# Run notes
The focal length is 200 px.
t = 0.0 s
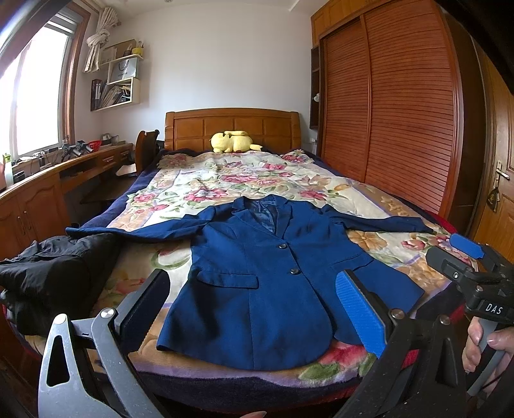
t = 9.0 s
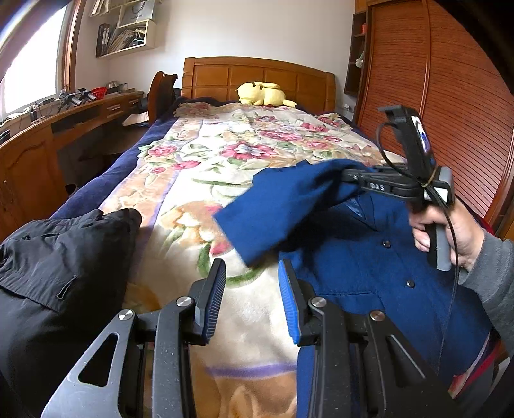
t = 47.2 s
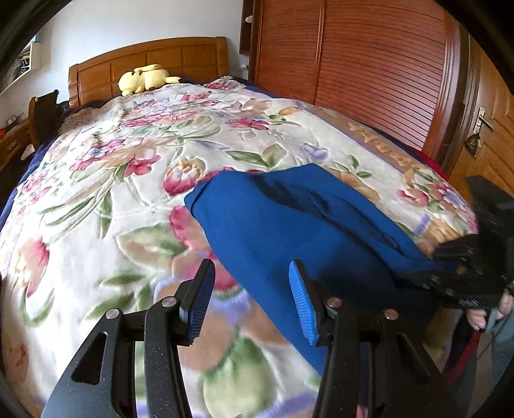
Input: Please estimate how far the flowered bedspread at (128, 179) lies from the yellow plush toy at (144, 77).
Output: 119.3 cm
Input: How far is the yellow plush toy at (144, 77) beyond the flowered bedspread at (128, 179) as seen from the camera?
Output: 62.0 cm
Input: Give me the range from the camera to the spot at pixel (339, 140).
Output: 51.4 cm
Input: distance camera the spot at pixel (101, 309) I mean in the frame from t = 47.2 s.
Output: 16.4 cm
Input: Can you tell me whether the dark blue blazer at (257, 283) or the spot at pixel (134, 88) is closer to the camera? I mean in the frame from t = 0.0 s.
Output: the dark blue blazer at (257, 283)
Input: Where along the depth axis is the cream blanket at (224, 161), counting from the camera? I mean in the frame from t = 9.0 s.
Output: 58.3 cm
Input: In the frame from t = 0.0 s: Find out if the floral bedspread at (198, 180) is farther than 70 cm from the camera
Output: yes
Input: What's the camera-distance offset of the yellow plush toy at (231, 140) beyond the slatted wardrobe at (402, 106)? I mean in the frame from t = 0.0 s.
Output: 95.8 cm
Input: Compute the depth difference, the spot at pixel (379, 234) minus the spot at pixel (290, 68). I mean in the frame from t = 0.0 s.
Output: -113.5 cm
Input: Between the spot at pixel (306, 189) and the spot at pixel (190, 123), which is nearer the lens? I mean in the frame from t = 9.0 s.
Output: the spot at pixel (306, 189)
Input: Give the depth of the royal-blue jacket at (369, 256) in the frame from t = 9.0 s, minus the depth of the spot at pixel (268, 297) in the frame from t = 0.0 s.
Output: -5.1 cm
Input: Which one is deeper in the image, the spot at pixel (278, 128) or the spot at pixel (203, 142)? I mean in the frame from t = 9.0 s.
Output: the spot at pixel (278, 128)
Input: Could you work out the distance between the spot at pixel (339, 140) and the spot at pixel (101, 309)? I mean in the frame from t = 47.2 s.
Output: 65.2 cm
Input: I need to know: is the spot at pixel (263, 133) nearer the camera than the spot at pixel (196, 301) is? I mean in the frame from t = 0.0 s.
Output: no
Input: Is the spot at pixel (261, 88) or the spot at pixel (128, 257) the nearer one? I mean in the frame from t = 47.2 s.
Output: the spot at pixel (128, 257)
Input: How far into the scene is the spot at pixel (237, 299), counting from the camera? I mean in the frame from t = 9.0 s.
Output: 23.8 cm
